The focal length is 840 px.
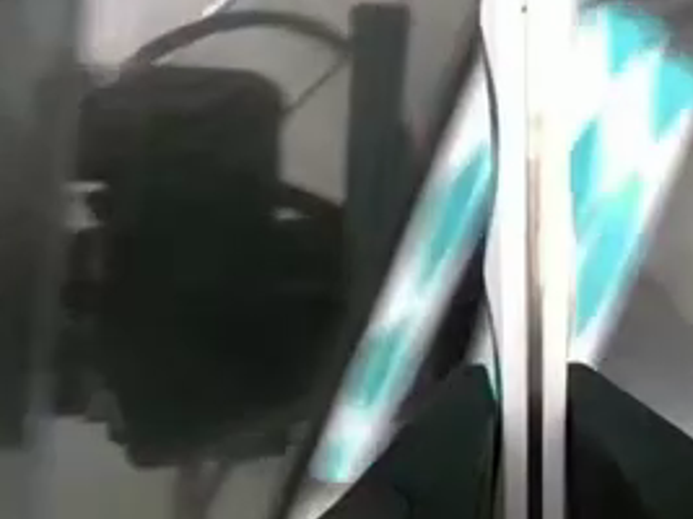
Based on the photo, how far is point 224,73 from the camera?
0.120 meters

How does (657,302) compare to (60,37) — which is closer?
(60,37)

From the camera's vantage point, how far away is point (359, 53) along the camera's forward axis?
123 mm

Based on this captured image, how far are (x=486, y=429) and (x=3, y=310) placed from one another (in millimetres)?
72

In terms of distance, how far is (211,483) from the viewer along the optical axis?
0.423 feet

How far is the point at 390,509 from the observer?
0.219ft

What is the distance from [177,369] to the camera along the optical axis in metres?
0.126

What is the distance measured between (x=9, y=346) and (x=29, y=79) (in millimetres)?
37

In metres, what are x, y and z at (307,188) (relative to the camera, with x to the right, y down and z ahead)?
(-0.005, -0.011, 0.125)

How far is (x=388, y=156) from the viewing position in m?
0.126

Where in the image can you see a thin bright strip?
(515, 167)

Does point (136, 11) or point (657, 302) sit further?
point (657, 302)

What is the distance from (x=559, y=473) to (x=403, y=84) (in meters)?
0.063

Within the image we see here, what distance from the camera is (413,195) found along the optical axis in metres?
0.128

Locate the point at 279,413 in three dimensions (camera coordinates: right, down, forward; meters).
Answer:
(-0.010, 0.023, 0.130)

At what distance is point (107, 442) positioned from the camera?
125mm
